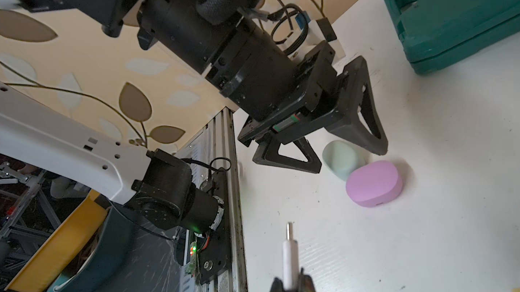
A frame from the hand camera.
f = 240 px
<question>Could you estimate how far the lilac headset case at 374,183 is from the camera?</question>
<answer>26.6 cm.</answer>
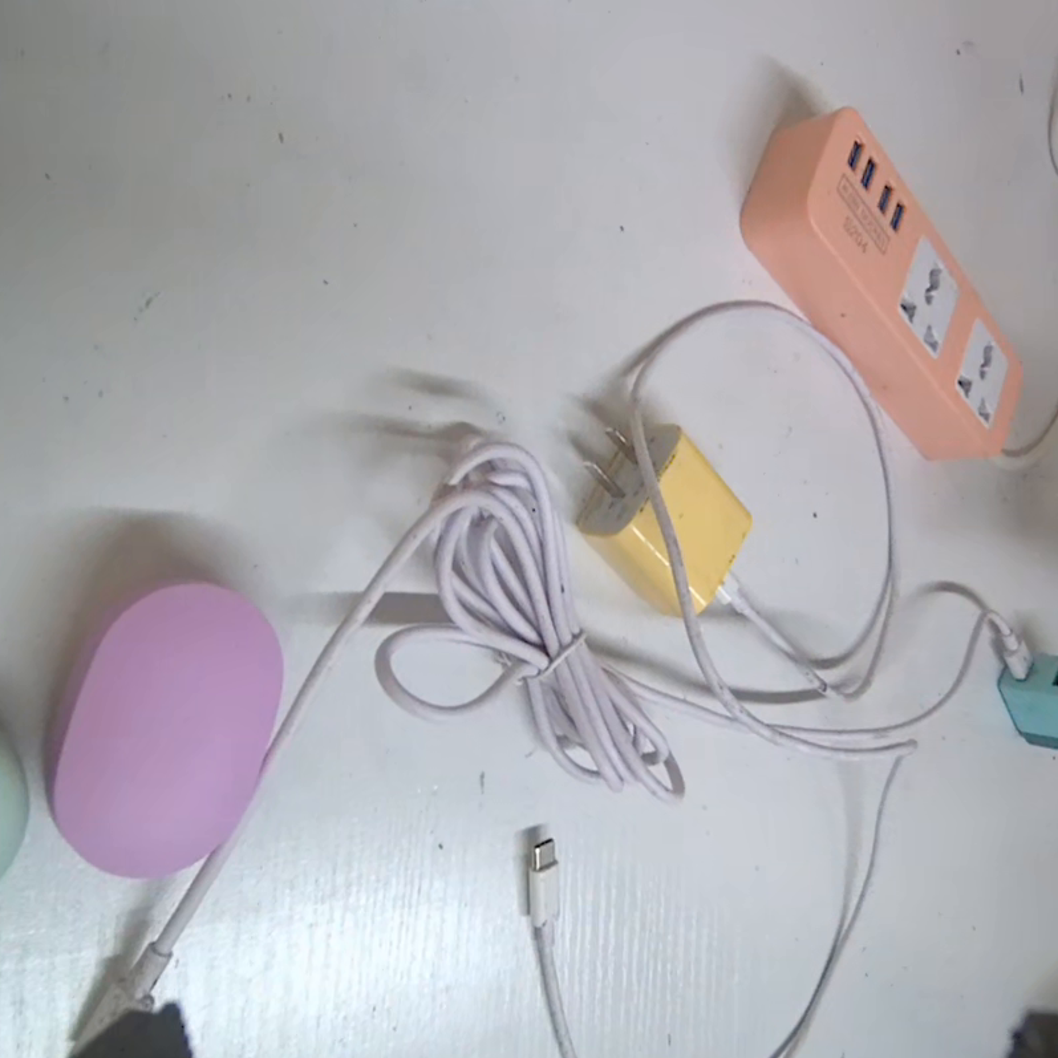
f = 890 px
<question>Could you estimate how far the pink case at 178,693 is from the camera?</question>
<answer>18.8 cm.</answer>
